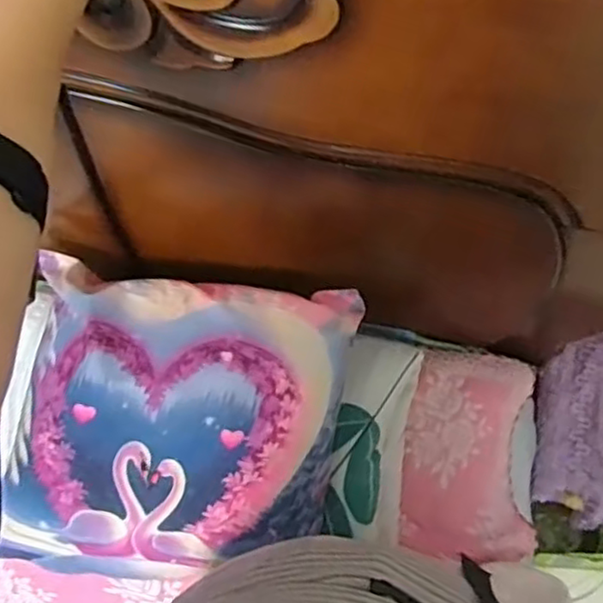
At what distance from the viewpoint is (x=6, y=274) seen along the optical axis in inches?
12.59

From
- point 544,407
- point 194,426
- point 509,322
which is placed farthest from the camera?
point 544,407

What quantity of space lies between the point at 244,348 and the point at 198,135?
20.6cm

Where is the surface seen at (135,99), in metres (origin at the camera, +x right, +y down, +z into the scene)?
(-0.138, -0.169, 0.587)

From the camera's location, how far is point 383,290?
0.842 meters

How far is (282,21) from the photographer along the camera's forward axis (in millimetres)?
476

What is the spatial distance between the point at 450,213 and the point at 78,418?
0.459 metres

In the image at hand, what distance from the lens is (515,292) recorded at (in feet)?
2.741

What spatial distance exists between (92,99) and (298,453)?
372mm

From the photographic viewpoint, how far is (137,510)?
67.7cm

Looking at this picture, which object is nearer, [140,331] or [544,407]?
[140,331]

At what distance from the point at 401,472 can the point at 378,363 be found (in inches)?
7.00

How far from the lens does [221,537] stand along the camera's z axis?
67.1cm

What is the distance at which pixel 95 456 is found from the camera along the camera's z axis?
26.89 inches

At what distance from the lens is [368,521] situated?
0.733 meters

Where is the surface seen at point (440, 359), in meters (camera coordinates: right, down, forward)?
(0.187, 0.079, 0.889)

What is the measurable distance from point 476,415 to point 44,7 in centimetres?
67.5

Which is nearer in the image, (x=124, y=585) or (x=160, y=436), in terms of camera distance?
(x=160, y=436)

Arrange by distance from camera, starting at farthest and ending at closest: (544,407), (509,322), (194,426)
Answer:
1. (544,407)
2. (509,322)
3. (194,426)

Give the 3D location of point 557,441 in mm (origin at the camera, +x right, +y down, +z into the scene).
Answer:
(377, 206, 956)

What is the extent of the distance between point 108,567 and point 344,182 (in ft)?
1.579

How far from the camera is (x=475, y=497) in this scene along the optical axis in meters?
0.875

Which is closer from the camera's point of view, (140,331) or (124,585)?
(140,331)
